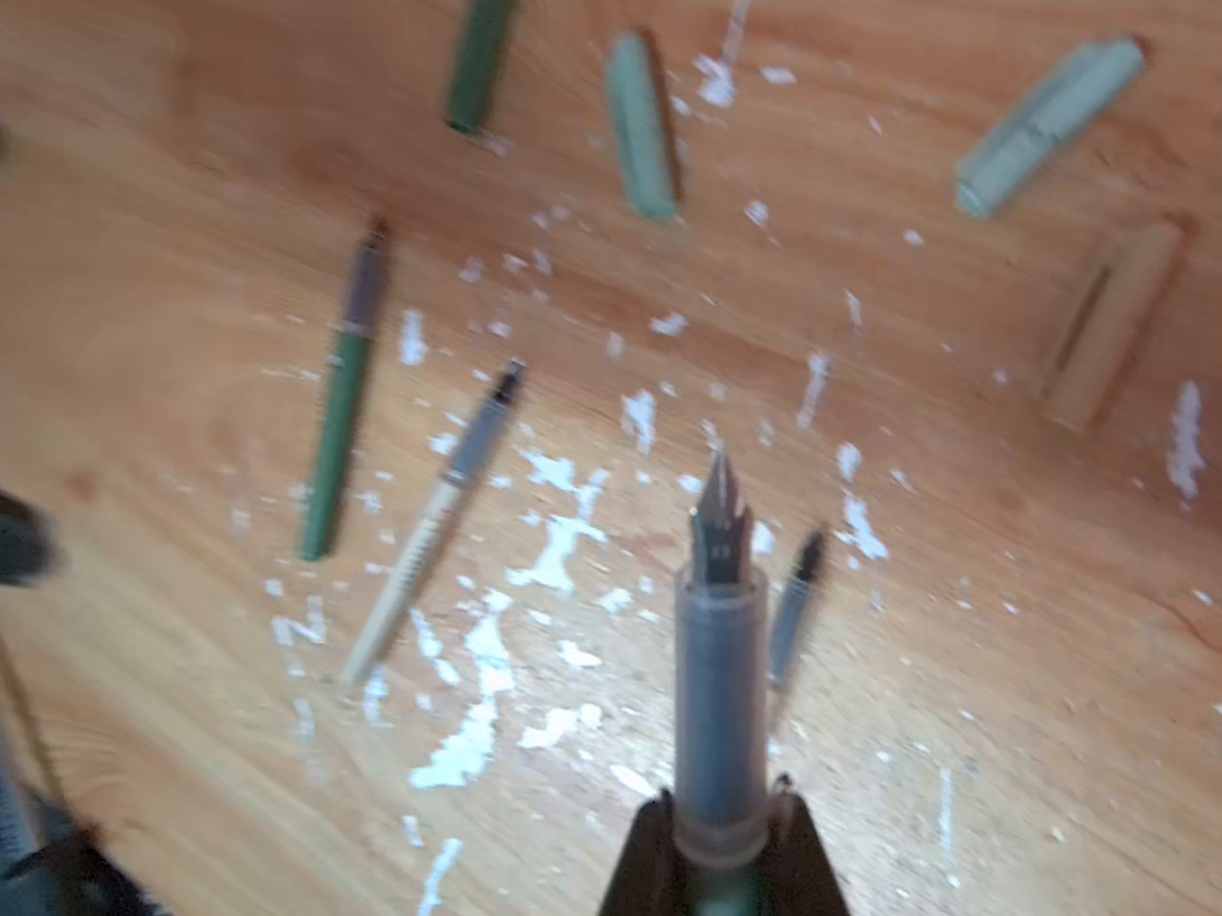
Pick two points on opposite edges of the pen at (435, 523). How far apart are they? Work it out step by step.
Physical size ~ 12.8 cm
Edge pixels: (351, 688), (519, 362)
Size in the image = sqrt((519 - 351)**2 + (688 - 362)**2) = 367 px
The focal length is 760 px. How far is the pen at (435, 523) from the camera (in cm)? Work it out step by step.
Depth = focal length * physical size / size in the image = 760 * 12.8 / 367 = 26.5 cm
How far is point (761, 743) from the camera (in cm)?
8.4
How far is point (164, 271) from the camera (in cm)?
32.4
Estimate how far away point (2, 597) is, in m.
0.336
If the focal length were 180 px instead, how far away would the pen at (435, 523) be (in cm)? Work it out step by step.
Depth = focal length * physical size / size in the image = 180 * 12.8 / 367 = 6.3 cm
